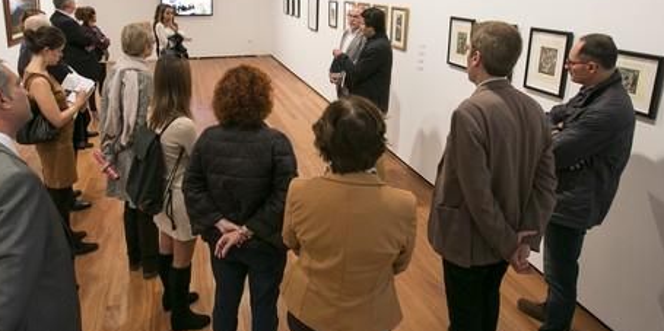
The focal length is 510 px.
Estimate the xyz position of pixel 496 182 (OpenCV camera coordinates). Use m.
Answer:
(0.63, 0.07, 2.05)

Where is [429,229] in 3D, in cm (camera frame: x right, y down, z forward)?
(41, 27, 222)

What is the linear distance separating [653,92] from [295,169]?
1.95 metres

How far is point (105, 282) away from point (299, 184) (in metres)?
2.35

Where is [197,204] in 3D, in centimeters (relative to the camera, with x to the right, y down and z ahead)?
(-57, 17, 212)

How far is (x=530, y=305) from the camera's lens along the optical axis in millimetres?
3281

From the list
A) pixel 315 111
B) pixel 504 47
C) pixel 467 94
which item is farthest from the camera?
pixel 315 111

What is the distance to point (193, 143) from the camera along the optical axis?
245 centimetres

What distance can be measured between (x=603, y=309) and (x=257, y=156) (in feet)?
7.89

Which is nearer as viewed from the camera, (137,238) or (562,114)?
(562,114)

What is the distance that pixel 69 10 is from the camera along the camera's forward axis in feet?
17.9

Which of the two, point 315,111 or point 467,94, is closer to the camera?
point 467,94

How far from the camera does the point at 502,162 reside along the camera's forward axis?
2.01 metres

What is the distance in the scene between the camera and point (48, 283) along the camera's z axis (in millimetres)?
1311

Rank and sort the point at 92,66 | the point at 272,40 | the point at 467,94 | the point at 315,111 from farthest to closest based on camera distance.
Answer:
1. the point at 272,40
2. the point at 315,111
3. the point at 92,66
4. the point at 467,94

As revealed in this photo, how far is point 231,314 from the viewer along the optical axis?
7.81ft

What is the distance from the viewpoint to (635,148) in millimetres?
2919

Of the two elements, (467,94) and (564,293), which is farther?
(467,94)

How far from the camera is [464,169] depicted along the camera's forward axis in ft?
6.42

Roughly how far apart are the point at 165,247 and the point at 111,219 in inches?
68.5

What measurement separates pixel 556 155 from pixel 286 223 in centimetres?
152

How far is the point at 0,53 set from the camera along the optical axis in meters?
5.81

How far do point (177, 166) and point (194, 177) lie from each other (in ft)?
1.46
